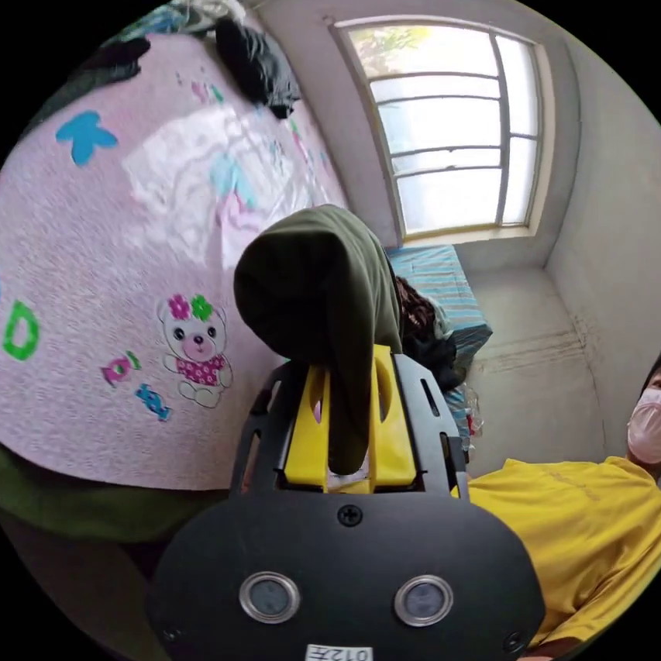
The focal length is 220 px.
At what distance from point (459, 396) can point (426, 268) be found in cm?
150.1

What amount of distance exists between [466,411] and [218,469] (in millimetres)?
1973

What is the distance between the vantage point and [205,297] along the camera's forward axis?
31.4cm

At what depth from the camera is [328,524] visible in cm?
4.0

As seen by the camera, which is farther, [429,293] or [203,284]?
[429,293]

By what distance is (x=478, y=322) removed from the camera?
1839 millimetres

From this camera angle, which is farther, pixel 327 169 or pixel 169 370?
pixel 327 169

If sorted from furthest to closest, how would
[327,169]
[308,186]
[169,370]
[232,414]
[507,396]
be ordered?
[507,396]
[327,169]
[308,186]
[232,414]
[169,370]

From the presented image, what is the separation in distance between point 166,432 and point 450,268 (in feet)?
9.097

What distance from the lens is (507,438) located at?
69.47 inches

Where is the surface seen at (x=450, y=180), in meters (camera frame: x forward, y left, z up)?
(2.120, -1.450, 1.920)

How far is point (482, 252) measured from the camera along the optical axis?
2600 millimetres

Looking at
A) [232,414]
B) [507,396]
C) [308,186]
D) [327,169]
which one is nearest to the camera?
[232,414]

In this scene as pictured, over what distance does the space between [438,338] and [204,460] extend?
1488 mm

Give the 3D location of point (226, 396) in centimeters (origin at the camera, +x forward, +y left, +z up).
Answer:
(31.2, 16.5, -10.0)

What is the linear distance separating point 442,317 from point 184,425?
4.985 ft

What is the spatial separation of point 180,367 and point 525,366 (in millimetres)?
3245

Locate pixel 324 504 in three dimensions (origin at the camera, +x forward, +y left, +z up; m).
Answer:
(0.045, 0.002, -0.044)

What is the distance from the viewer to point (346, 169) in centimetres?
195.9

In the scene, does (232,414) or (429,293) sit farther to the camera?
(429,293)

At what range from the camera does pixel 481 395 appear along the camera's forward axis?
2.129 m

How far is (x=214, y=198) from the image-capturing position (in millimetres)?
350

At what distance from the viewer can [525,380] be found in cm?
198.0
